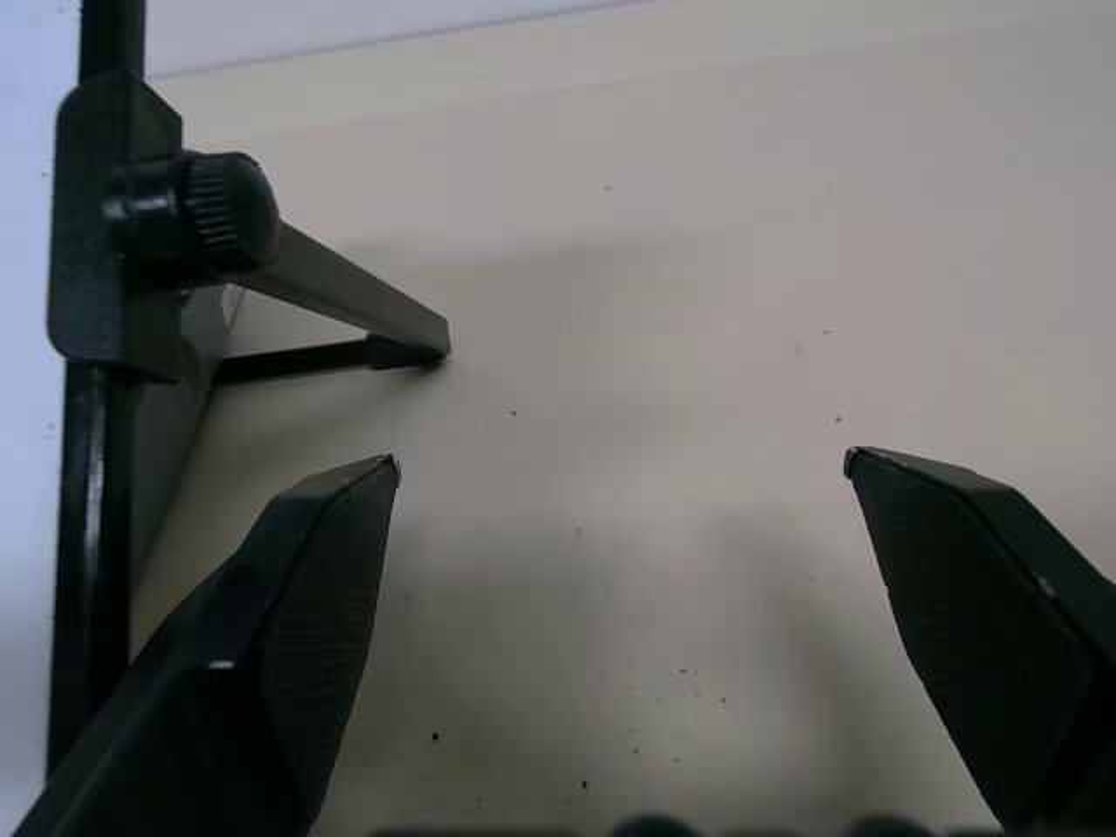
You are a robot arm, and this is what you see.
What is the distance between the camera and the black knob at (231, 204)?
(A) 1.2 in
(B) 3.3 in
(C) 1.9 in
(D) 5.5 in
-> (B)
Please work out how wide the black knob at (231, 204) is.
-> 0.4 in
